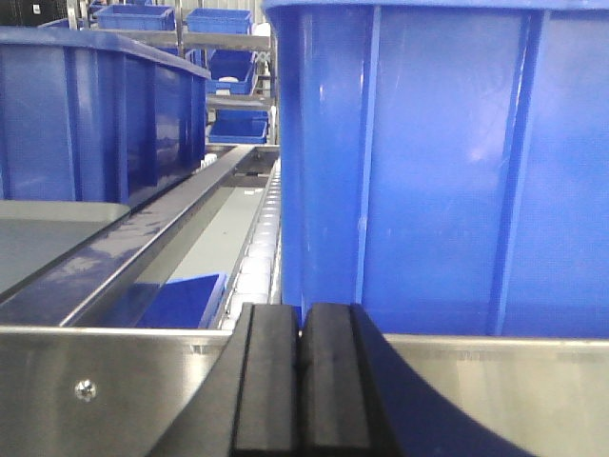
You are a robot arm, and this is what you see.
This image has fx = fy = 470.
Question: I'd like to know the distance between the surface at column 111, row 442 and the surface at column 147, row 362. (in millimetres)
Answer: 33 mm

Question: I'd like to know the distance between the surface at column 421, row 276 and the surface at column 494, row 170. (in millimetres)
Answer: 60 mm

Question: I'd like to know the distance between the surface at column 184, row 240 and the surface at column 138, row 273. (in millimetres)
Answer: 98 mm

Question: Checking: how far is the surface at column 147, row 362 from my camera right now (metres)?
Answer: 0.206 m

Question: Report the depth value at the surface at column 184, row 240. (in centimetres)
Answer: 38.8 cm

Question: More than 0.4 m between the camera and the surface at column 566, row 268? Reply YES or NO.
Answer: NO

